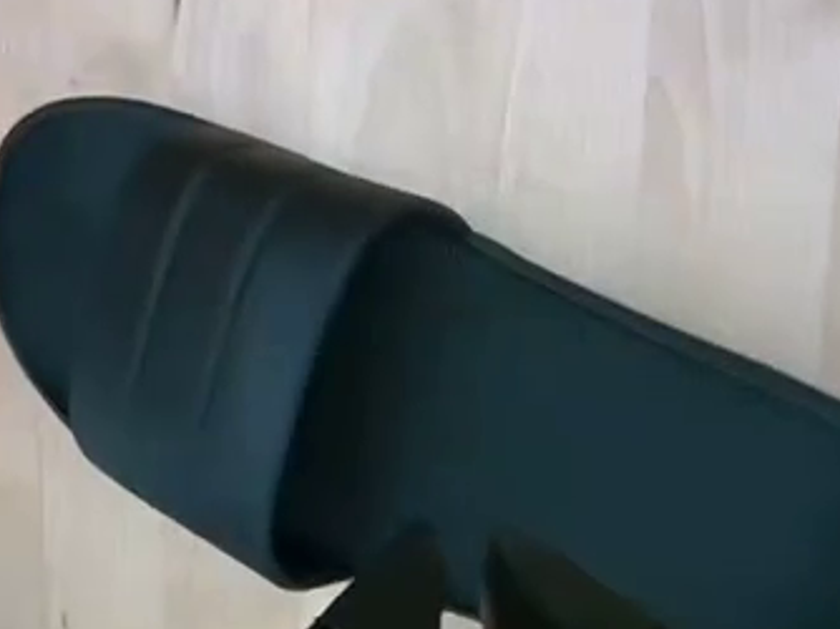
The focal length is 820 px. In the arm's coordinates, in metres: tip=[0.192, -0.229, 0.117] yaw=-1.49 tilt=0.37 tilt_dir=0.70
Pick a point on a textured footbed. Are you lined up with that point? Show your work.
Textured footbed: pixel (524, 413)
Going straight down, the gripper lands at: (489, 471)
Gap right in the image ≈ 0.008 m
Gap up in the image ≈ 0.014 m
Image right, in the arm's axes = (cos(yaw), sin(yaw)) = (cos(-1.49), sin(-1.49)) = (0.081, -0.997)
Image up, in the arm's axes = (-sin(yaw), cos(yaw)) = (0.997, 0.081)
Move = gap right * image right + gap up * image up = 0.008 * (0.081, -0.997) + 0.014 * (0.997, 0.081) = (0.015, -0.007) m
Goal = tip + move = (0.192, -0.229) + (0.015, -0.007) = (0.207, -0.236) m
Length of the move = sqrt(0.015^2 + (-0.007)^2) = 0.017 m
Lined up (within 0.02 m)? 0.017 < 0.02, so yes
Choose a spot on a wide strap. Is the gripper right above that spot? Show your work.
Wide strap: pixel (245, 232)
Going straight down, the gripper lands at: (489, 471)
Gap right in the image ≈ -0.053 m
Gap up in the image ≈ 0.055 m
Image right, in the arm's axes = (cos(yaw), sin(yaw)) = (cos(-1.49), sin(-1.49)) = (0.081, -0.997)
Image up, in the arm's axes = (-sin(yaw), cos(yaw)) = (0.997, 0.081)
Move = gap right * image right + gap up * image up = -0.053 * (0.081, -0.997) + 0.055 * (0.997, 0.081) = (0.051, 0.057) m
Goal = tip + move = (0.192, -0.229) + (0.051, 0.057) = (0.243, -0.172) m
Length of the move = sqrt(0.051^2 + 0.057^2) = 0.076 m
Lined up (within 0.02 m)? 0.076 >= 0.02, so no
